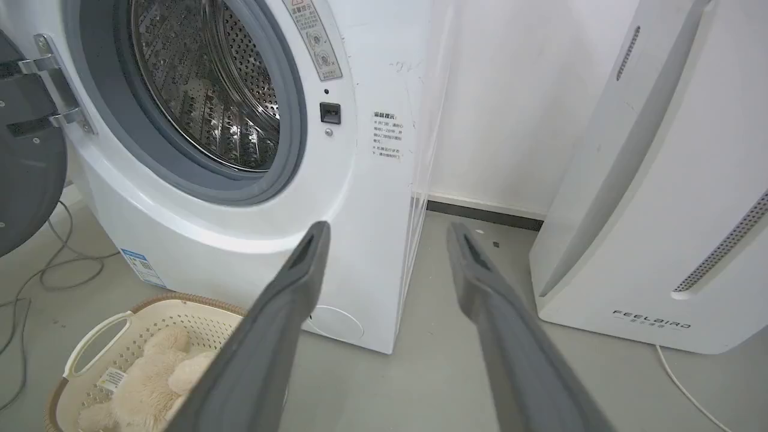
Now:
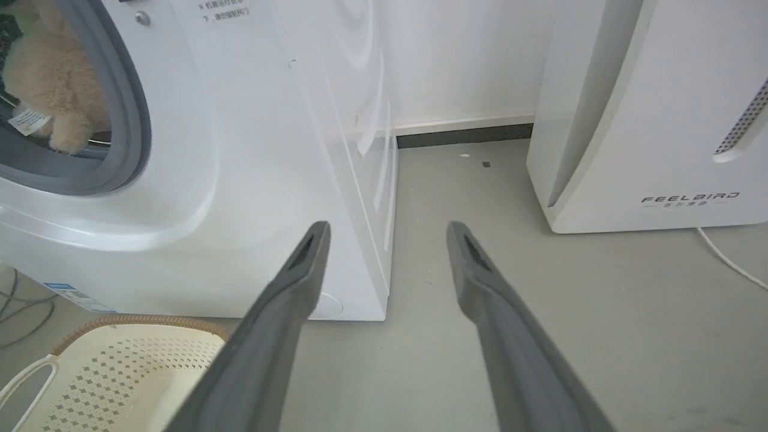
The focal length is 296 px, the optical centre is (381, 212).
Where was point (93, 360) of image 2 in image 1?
[154, 324]
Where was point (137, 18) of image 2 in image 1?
[325, 131]
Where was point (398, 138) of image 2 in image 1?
[429, 202]
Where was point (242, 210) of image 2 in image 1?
[330, 248]
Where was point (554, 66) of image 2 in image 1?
[567, 192]
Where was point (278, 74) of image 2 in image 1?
[399, 187]
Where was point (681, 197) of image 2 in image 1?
[644, 317]
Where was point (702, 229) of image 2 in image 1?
[659, 347]
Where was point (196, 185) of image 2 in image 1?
[302, 221]
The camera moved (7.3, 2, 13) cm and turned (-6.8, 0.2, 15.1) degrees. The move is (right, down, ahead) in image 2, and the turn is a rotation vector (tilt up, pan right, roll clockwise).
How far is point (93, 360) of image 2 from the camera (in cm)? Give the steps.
Same point in image 1: (154, 324)
Lens distortion: too large to triangulate
Depth by eye ≈ 41.3 cm
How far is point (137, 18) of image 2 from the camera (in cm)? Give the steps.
Same point in image 1: (325, 131)
Lens distortion: too large to triangulate
Depth by eye ≈ 18.9 cm
